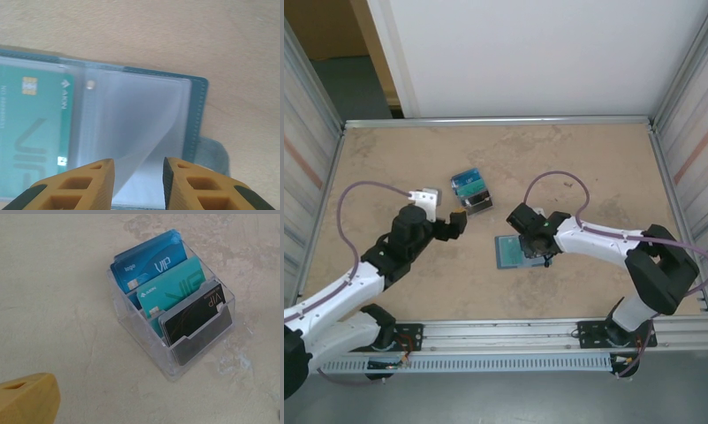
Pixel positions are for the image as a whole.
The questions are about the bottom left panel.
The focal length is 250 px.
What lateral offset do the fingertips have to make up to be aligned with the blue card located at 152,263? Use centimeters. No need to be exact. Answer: left: 3
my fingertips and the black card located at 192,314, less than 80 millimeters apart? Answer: No.
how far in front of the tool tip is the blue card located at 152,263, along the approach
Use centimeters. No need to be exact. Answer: 19
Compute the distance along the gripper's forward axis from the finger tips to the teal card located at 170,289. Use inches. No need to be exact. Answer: 7
